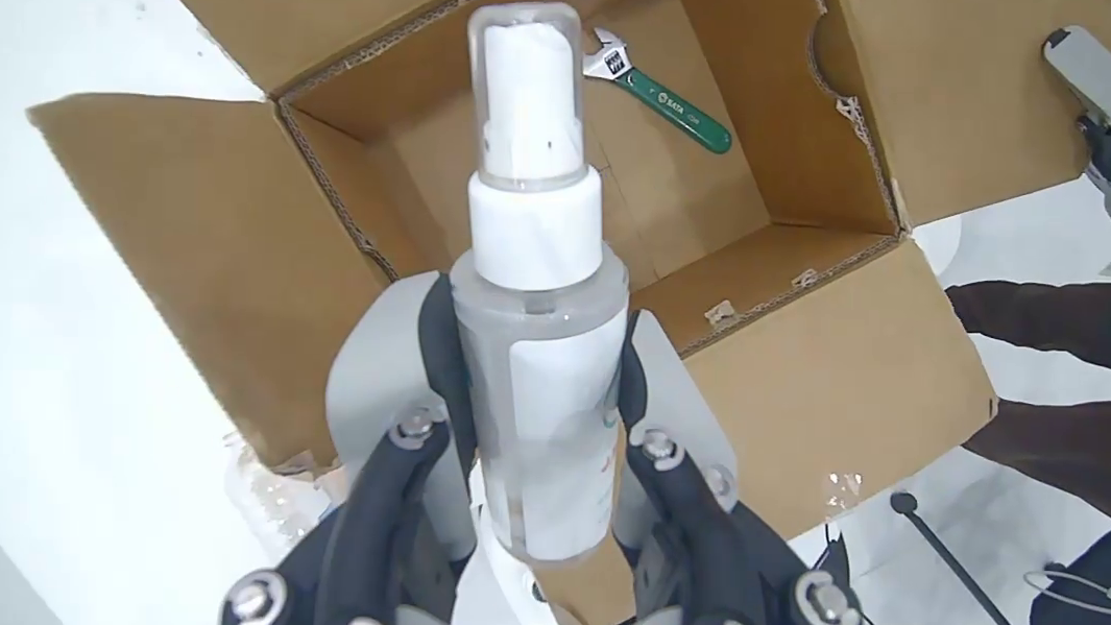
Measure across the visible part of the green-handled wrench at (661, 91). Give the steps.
Real size ≈ 13.5 cm
Endpoints: (594, 52), (731, 133)
Apparent size = sqrt((731 - 594)^2 + (133 - 52)^2) = 159 px
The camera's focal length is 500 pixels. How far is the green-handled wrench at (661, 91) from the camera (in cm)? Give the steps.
Distance = focal length * real size / apparent size = 500 * 13.5 / 159 = 42.5 cm
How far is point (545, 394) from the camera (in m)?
0.110
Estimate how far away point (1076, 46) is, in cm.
22.9
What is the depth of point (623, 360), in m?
0.118
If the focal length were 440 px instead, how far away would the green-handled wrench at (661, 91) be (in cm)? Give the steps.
Distance = focal length * real size / apparent size = 440 * 13.5 / 159 = 37.4 cm
